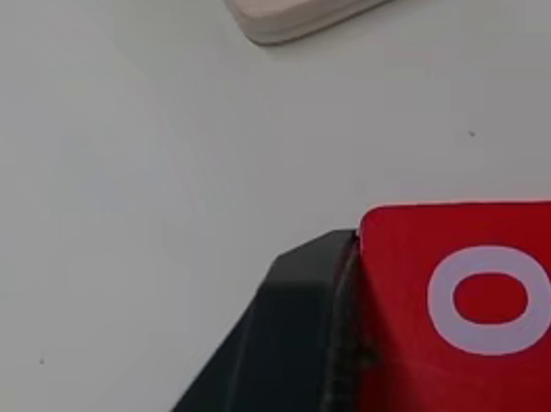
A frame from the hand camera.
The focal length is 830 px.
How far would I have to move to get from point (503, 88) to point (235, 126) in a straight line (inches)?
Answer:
1.6in
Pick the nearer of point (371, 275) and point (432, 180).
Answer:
Point (371, 275)
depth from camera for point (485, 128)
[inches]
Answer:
4.7in
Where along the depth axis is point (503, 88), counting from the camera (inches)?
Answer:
4.8in
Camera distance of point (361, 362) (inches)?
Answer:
3.6in
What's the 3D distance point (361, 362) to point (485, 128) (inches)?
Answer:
1.8in
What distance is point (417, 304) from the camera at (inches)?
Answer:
3.6in
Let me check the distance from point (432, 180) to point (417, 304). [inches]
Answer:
1.1in
